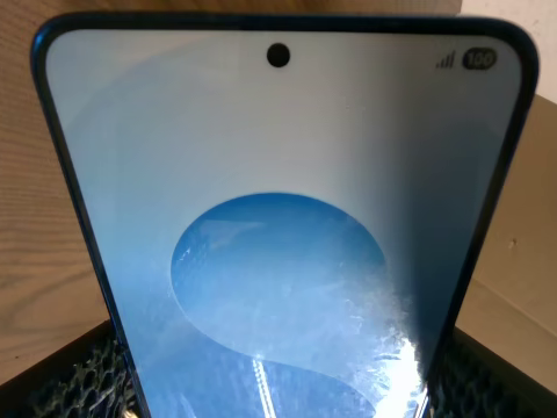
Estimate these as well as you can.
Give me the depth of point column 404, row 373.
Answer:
8.6 centimeters
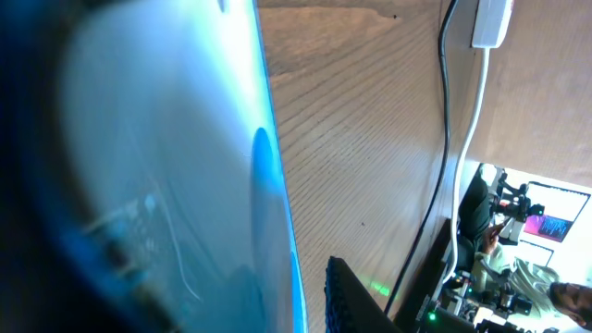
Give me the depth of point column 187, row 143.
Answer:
8.3 centimeters
